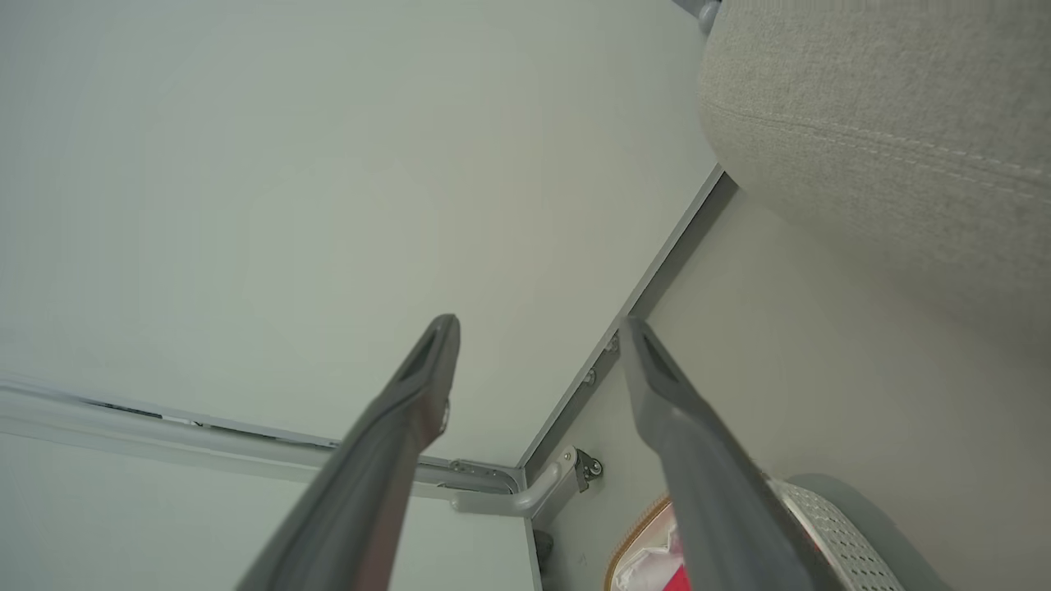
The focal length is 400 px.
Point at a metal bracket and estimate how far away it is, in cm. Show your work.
Pixel: (567, 474)
Edge pixels: (488, 514), (602, 467)
Size in pixels = √((602 − 488)² + (514 − 467)²) = 123 px
Actual size ≈ 25.9 cm
Depth = focal length × actual size / size in pixels = 400 × 25.9 / 123 = 84.2 cm
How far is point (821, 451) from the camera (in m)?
0.461
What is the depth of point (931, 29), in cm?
15.6
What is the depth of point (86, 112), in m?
0.482
